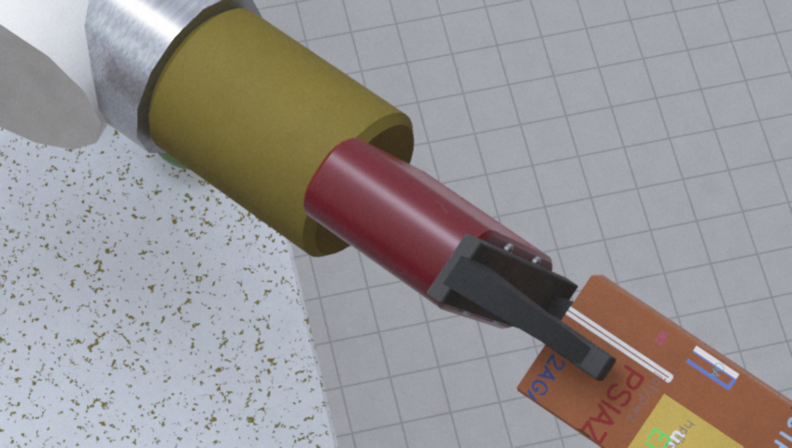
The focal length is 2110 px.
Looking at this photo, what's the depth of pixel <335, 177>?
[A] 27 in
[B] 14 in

A

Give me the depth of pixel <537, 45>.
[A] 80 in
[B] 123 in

A

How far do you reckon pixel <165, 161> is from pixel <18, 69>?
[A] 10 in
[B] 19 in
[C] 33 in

A

